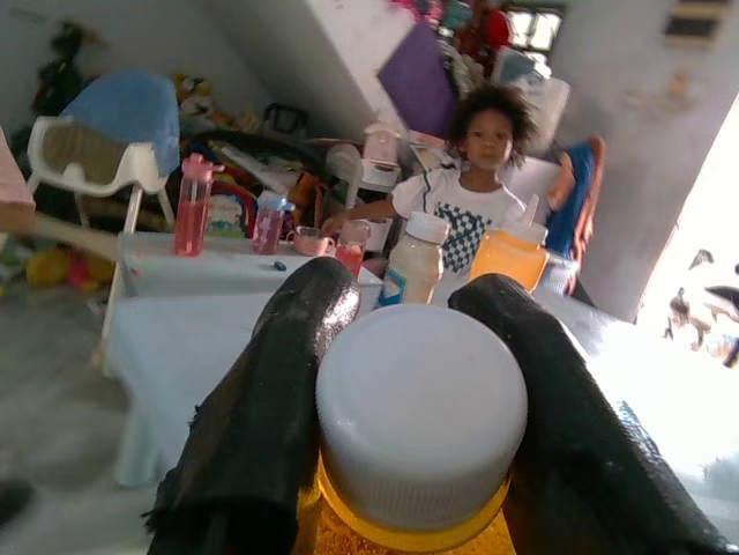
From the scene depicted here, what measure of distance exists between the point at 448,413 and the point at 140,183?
5.319 ft

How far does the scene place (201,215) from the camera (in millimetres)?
1203

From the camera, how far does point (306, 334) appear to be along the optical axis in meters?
0.068

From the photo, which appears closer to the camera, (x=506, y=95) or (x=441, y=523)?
(x=441, y=523)

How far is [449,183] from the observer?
4.063 ft

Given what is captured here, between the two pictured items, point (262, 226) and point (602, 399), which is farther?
point (262, 226)

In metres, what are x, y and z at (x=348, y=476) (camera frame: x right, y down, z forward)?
(-0.003, 0.027, 0.061)

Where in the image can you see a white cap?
(422, 411)

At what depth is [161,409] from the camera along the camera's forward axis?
322mm

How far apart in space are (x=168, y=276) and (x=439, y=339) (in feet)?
3.538

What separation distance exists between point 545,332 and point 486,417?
19 mm

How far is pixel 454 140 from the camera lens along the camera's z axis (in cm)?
119.3

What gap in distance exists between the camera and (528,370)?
6.8cm

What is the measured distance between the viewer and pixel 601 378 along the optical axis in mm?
64

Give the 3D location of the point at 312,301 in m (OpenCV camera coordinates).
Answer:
(-0.009, 0.005, 0.077)

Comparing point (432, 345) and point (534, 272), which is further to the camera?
point (534, 272)

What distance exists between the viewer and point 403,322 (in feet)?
0.230

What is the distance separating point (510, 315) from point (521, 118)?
1.143 metres
